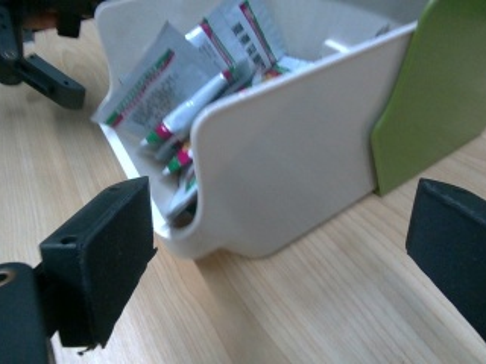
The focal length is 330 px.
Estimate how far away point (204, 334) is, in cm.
16.6
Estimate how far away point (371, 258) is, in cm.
19.1
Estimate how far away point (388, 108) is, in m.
0.159
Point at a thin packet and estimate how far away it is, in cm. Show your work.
Pixel: (172, 72)
Endpoints: (121, 128), (193, 46)
Apparent size = sqrt((193 - 121)^2 + (128 - 46)^2) = 109 px
Real size: about 6.6 cm
Depth = focal length * real size / apparent size = 330 * 6.6 / 109 = 20.0 cm
